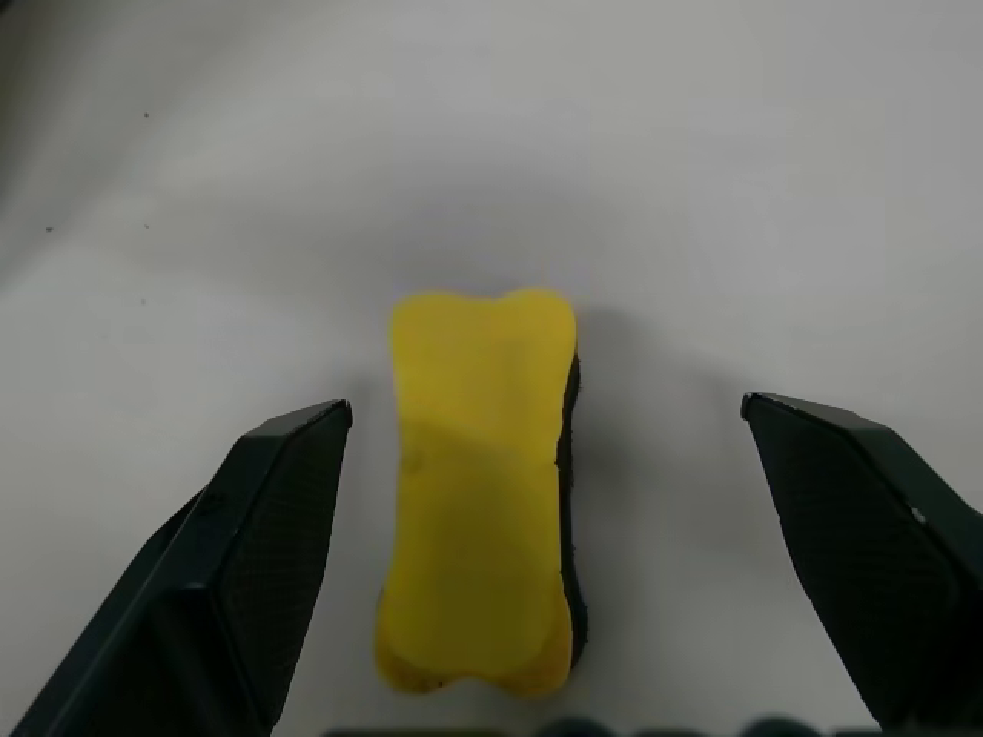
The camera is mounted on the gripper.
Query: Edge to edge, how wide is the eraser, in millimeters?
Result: 27 millimeters
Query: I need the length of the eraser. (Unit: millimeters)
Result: 63 millimeters
